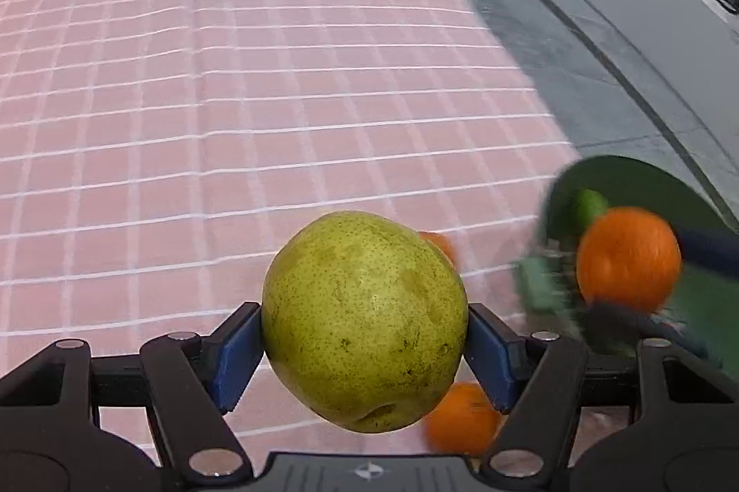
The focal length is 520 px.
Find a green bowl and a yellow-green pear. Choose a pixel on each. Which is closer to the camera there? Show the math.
Green bowl: at (716, 331), depth: about 31.7 cm
Yellow-green pear: at (363, 318), depth: about 12.0 cm
Compare the depths: 12.0 < 31.7
Closer to the camera: yellow-green pear
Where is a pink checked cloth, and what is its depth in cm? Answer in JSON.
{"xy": [201, 91], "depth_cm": 43.3}
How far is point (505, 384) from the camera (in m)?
0.10
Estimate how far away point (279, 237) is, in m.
0.35
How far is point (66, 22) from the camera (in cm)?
46.8
